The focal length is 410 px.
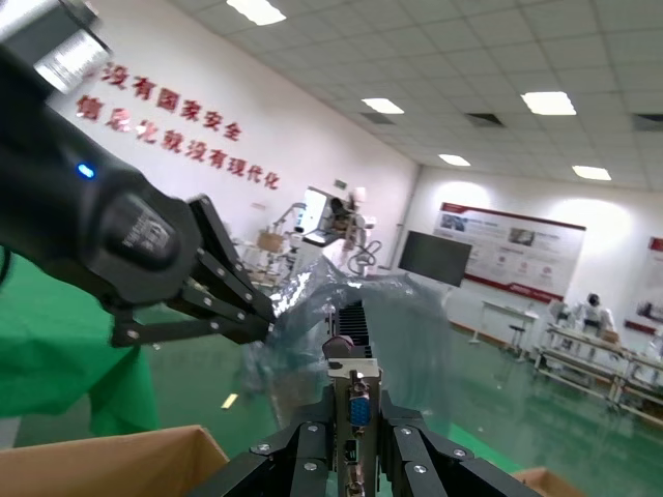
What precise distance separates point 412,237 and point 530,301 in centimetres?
280.4

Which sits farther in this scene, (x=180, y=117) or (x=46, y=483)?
(x=180, y=117)

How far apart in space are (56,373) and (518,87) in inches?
241.57

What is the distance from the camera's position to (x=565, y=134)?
647.2 centimetres

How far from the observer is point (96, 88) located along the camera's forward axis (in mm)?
6058

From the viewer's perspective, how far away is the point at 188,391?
255.4 cm

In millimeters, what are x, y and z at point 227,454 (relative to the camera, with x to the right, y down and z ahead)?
(-529, 1010, 2005)

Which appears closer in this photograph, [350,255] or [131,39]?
[350,255]

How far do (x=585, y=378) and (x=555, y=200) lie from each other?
145.28 inches

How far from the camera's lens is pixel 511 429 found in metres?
3.823

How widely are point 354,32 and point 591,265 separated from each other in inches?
245.76

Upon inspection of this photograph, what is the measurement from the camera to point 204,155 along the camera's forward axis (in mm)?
7294

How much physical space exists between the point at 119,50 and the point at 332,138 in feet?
14.312

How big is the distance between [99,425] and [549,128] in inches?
281.71

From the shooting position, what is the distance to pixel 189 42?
6.755 meters

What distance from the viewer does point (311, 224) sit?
8970 millimetres

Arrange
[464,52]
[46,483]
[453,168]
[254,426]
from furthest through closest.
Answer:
1. [453,168]
2. [464,52]
3. [254,426]
4. [46,483]

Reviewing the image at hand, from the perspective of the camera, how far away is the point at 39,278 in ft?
4.814

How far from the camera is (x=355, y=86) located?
23.673 ft

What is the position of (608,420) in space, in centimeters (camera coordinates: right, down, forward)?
(356.9, 220.6, 521.0)

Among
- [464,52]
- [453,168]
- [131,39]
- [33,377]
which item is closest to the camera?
[33,377]

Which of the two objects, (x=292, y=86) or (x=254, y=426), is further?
(x=292, y=86)

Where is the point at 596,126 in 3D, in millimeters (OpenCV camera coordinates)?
(3886, -1843, 5947)
